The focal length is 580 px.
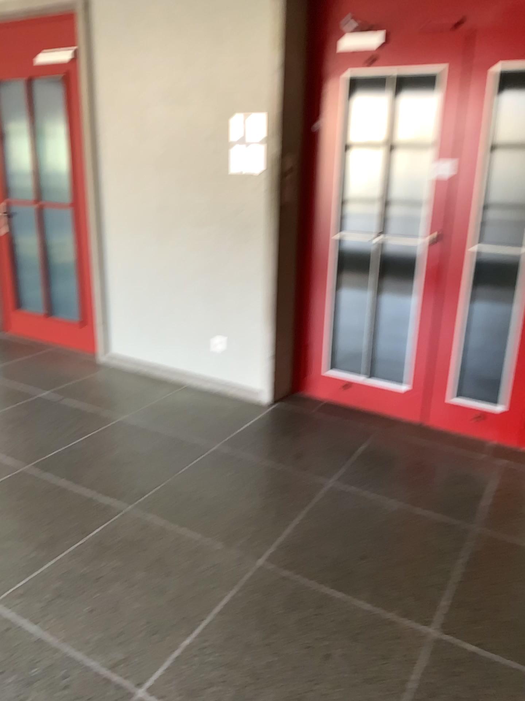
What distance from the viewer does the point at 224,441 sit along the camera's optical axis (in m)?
3.19

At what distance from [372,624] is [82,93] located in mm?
3681

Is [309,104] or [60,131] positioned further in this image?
[60,131]

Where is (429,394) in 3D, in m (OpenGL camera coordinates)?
(0.98, -0.27, -3.45)

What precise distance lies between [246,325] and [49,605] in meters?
2.08

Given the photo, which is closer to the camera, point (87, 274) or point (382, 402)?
point (382, 402)

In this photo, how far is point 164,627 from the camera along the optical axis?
192 centimetres

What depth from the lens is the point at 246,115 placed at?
3322mm

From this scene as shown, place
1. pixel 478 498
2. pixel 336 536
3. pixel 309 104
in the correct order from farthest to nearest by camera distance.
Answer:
1. pixel 309 104
2. pixel 478 498
3. pixel 336 536

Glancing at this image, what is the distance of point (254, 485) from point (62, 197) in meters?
2.77

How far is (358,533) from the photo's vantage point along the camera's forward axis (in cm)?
243

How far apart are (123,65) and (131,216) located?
0.93 m

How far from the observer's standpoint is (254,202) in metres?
3.45

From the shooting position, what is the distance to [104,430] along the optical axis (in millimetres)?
3268

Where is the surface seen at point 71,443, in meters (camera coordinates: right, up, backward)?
(-1.02, -0.51, -3.10)

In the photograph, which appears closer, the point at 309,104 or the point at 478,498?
the point at 478,498

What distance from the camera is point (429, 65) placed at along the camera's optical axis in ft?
9.82

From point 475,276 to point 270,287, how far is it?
3.85 ft

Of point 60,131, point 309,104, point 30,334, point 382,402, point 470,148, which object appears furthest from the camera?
point 30,334

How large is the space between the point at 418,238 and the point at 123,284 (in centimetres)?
209

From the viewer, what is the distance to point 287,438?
3.24 m

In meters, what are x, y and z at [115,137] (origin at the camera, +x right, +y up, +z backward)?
(-0.98, 1.40, -3.87)

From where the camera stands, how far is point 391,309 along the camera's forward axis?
11.2ft
